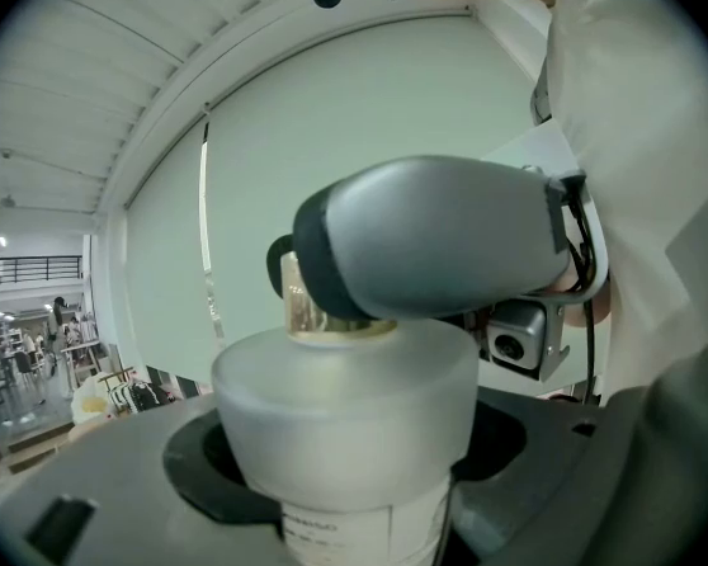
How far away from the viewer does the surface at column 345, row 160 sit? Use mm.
699 millimetres

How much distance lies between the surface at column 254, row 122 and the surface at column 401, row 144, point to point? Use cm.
83.2 centimetres

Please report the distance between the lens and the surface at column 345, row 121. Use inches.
27.0 inches

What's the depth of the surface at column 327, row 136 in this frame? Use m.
0.709 metres

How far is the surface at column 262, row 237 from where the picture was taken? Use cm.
81.0 centimetres

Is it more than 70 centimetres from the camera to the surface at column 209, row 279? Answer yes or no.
yes

